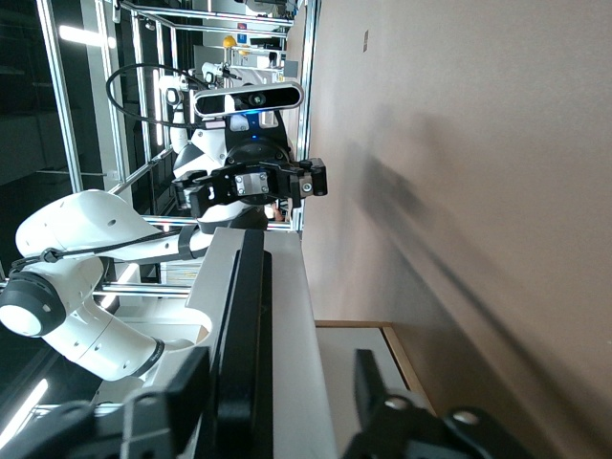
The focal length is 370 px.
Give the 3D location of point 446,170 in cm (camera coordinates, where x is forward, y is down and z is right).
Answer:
(29.8, -4.9, 11.1)

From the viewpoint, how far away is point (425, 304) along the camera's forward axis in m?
0.328

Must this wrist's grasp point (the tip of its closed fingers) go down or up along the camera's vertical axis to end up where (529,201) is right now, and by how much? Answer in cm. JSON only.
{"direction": "up", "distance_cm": 7.6}

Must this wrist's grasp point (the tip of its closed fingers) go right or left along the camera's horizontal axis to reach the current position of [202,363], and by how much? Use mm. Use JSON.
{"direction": "left", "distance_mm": 31}

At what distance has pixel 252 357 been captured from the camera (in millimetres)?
167

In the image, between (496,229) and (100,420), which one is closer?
(100,420)

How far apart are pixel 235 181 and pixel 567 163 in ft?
0.870

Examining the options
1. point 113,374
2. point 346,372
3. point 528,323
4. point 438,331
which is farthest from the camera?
point 113,374

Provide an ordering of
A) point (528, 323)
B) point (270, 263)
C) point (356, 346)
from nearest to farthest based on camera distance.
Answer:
1. point (528, 323)
2. point (270, 263)
3. point (356, 346)

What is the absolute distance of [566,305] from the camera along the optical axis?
174mm

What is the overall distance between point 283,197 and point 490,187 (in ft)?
0.606

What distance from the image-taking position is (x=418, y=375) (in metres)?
0.337

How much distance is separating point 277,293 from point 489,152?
16.7cm

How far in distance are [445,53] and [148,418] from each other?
325 mm

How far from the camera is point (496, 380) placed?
0.224m

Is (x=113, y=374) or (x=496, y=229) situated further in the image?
(x=113, y=374)

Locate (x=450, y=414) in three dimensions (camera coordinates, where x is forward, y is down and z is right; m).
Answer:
(0.107, 0.054, 0.042)

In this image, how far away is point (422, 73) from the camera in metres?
0.352

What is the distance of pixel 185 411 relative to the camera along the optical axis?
0.408 feet

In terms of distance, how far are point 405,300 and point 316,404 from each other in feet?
0.740

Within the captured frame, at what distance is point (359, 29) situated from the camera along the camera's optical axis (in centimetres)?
61.3

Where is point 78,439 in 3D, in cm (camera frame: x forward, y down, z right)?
(9.8, 5.6, -6.2)

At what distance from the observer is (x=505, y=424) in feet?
0.703

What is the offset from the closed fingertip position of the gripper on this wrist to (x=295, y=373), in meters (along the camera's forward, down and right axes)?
(0.023, 0.012, 0.004)

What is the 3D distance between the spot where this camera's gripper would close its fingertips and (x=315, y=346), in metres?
0.044

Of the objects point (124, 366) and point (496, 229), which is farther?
point (124, 366)

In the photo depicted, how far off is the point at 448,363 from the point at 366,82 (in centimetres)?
42.3
